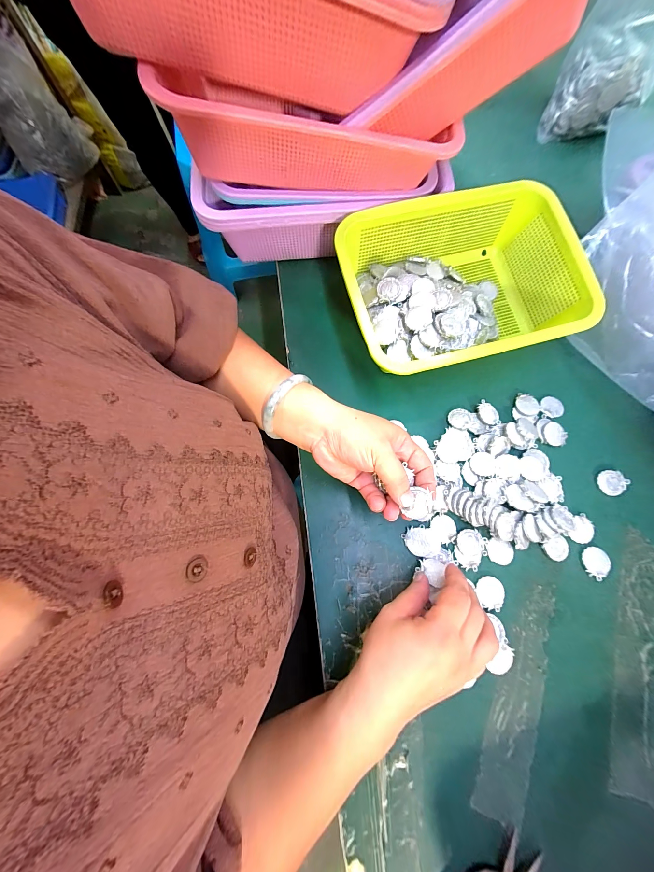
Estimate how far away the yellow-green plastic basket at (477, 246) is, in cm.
34.1
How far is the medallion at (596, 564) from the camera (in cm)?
29.7
